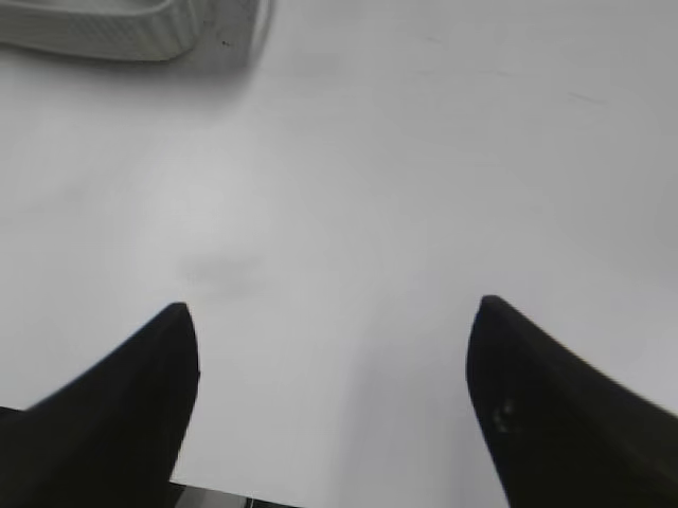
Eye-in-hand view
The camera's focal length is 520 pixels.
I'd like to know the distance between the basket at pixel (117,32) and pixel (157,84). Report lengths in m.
around 0.060 m
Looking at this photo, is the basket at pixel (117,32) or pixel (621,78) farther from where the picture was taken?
pixel (621,78)
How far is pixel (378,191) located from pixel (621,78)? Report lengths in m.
around 0.186 m
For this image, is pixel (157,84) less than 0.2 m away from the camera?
no
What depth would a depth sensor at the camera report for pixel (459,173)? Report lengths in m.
around 0.351 m
